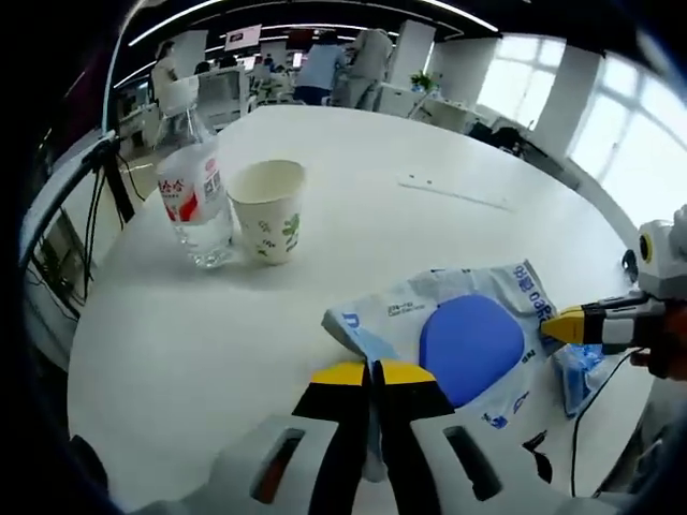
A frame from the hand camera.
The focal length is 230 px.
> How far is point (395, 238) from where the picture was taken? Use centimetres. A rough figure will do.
27 cm
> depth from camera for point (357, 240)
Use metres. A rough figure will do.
0.26 m
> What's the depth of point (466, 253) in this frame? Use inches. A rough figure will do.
11 in
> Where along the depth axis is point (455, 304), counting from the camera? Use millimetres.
157 mm
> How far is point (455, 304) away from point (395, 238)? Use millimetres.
130 mm
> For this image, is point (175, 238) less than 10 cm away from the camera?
no
